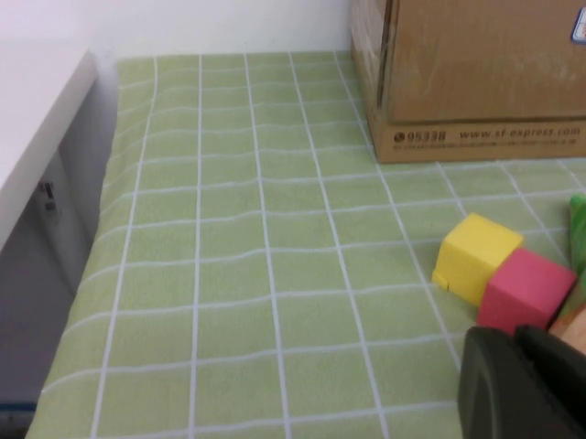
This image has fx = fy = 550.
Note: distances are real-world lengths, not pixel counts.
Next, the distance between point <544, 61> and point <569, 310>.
0.192 m
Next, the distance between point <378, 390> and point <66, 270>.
0.585 m
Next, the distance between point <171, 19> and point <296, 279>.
0.369 m
